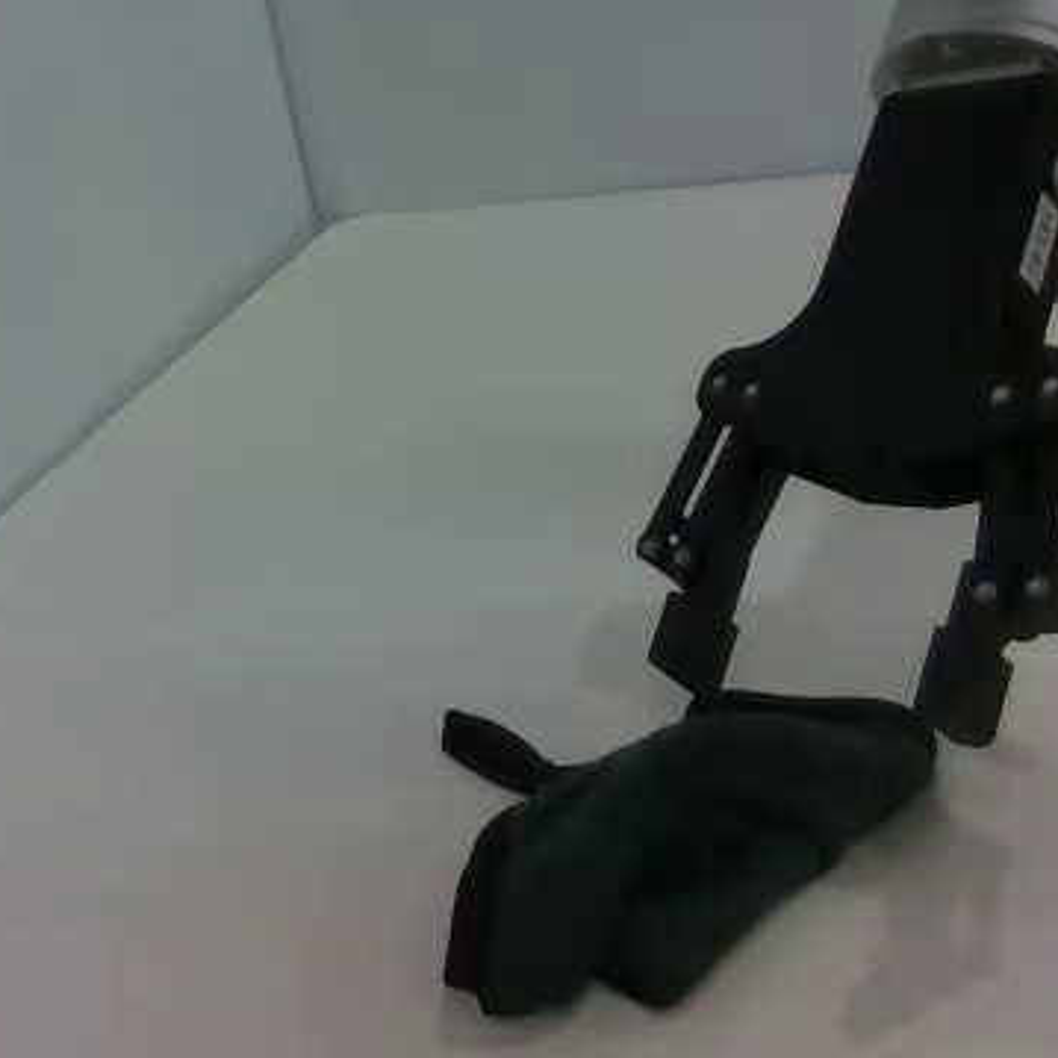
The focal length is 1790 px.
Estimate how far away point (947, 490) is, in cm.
40.0
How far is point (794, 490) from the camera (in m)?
0.632
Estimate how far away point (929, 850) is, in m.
0.446
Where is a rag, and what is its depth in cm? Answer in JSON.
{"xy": [655, 850], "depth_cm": 42.0}
